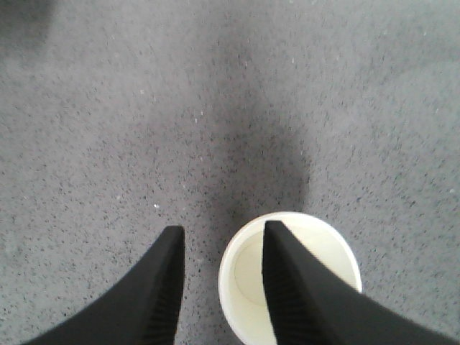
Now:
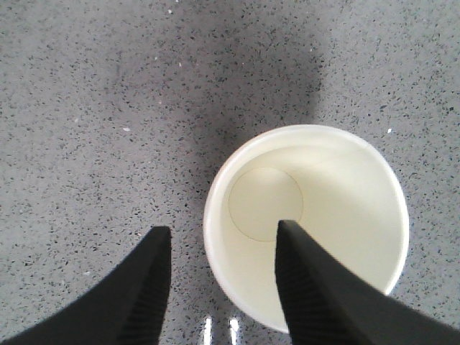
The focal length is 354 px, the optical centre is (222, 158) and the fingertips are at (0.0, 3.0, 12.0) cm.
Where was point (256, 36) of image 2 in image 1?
[260, 140]
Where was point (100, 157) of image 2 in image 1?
[134, 228]
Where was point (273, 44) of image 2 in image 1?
[272, 146]
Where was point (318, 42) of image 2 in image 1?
[306, 147]
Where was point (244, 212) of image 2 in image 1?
[247, 278]
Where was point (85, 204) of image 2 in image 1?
[118, 266]
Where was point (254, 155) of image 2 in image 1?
[255, 231]
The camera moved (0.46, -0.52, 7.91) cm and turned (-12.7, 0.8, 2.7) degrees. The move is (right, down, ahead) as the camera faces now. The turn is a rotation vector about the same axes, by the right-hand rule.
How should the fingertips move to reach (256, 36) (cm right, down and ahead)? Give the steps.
Same point in image 1: (260, 140)
Lens distortion: small
With the camera's turn undone = (260, 140) rotated by (12.7, -0.8, -2.7) degrees = (253, 57)
Parallax in y = 57 - 36 = 21 px
Pixels from centre = 57 - 158 = -101 px
Depth = (focal length · move down - pixels from centre · move ahead) / parallax = (354 · (-0.52) - (-101) · 7.91) / 21 = (-184.08 - (-798.91)) / 21 = 614.83 / 21 = 29.3 cm
Right of the camera = (x - centre x) · depth / focal length = (256 - 222) · 29.3 / 354 = 2.8 cm
Down from the camera = (y - centre y) · depth / focal length = (36 - 158) · 29.3 / 354 = -10.1 cm
From the fingertips = (right, down, depth) - fingertips = (2.8, -10.1, 29.3) - (0.0, 3.0, 12.0) = (2.8, -13.1, 17.3) cm
Between the fingers? no
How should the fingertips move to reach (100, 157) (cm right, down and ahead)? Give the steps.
Same point in image 1: (134, 228)
Lens distortion: small
With the camera's turn undone = (134, 228) rotated by (12.7, -0.8, -2.7) degrees = (132, 153)
Parallax in x = 132 - 100 = 32 px
Pixels from centre = 132 - 222 = -90 px
Depth = (focal length · move right - pixels from centre · move ahead) / parallax = (354 · 0.46 - (-90) · 7.91) / 32 = (162.84 - (-711.9)) / 32 = 874.74 / 32 = 27.3 cm
Right of the camera = (x - centre x) · depth / focal length = (100 - 222) · 27.3 / 354 = -9.4 cm
Down from the camera = (y - centre y) · depth / focal length = (157 - 158) · 27.3 / 354 = -0.1 cm
From the fingertips = (right, down, depth) - fingertips = (-9.4, -0.1, 27.3) - (0.0, 3.0, 12.0) = (-9.4, -3.1, 15.3) cm
Between the fingers? no
